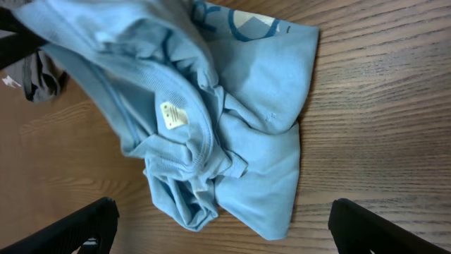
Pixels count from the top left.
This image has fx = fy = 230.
Lateral offset, tool tip to the blue cloth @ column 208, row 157 (mm)? Use a full sentence.
Answer: Seen from the wrist camera, the blue cloth is offset from the fingertips by 14 mm to the left.
What's the distance to the blue cloth from the camera position (mm)? Use a full sentence.
Answer: From the lens, the blue cloth is about 215 mm away.
